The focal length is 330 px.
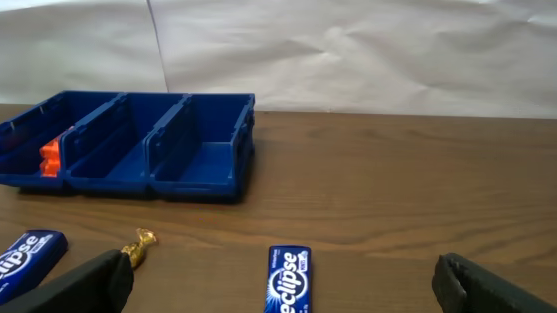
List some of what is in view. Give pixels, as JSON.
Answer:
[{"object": "blue tray", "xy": [199, 178]}]

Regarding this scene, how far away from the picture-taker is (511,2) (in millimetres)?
498

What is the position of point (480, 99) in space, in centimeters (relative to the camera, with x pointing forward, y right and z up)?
(58.3, 36.7, 10.4)

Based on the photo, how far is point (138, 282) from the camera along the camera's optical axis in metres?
0.298

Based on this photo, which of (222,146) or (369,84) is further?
(369,84)

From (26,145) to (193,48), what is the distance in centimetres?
29.2

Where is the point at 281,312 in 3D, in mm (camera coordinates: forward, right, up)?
(244, 2, -116)

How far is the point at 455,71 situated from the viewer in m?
0.560

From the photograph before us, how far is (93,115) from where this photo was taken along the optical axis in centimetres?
41.8

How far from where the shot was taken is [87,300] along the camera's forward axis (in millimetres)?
78

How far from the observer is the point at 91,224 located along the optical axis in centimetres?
36.4

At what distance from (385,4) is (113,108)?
0.440 meters

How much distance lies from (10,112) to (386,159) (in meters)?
0.705

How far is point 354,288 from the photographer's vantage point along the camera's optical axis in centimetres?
28.7

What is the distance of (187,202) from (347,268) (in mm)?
202

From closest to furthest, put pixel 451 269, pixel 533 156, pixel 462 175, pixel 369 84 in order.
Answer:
pixel 451 269 → pixel 462 175 → pixel 533 156 → pixel 369 84

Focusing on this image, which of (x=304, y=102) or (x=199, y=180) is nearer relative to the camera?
(x=199, y=180)

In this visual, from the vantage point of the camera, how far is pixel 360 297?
27.9 cm
